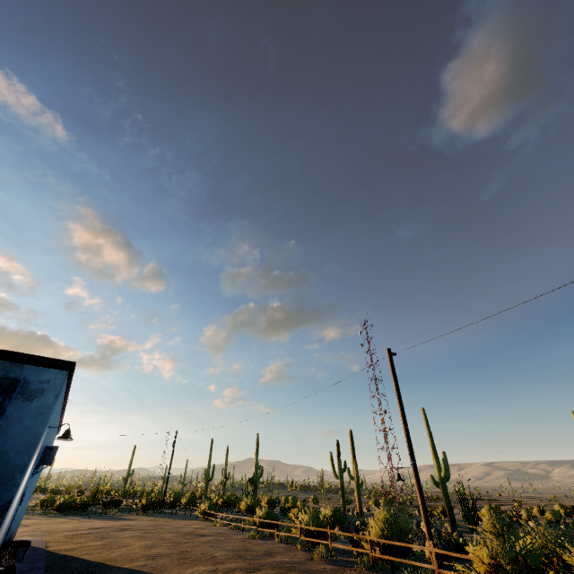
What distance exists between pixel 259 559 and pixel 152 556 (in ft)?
13.5

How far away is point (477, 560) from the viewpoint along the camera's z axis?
736 centimetres

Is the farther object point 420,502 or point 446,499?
point 446,499

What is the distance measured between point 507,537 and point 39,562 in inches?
593

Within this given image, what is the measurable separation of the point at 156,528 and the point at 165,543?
26.3ft

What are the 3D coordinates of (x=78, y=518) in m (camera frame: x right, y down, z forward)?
(-19.20, 21.34, 26.42)

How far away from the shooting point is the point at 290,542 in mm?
15422

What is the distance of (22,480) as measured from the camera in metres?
7.01

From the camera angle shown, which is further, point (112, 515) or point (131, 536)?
point (112, 515)

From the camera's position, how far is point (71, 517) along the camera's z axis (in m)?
27.0

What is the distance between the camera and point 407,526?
563 inches

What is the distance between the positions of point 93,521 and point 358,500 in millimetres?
29663

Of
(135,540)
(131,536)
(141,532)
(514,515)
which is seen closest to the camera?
(135,540)

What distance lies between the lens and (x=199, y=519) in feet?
94.2

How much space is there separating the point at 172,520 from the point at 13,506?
2671 centimetres

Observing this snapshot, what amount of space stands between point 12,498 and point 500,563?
1187cm

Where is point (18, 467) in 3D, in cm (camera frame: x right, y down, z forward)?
(-621, 418, 664)

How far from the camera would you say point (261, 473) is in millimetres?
40875

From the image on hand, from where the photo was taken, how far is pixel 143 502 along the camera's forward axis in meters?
33.1

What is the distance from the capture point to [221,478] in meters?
54.2

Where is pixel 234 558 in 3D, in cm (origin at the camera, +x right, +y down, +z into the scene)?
(-203, 1048, 1109)

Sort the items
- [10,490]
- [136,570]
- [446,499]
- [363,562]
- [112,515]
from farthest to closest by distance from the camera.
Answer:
[112,515] → [446,499] → [363,562] → [136,570] → [10,490]

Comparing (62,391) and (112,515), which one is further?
(112,515)
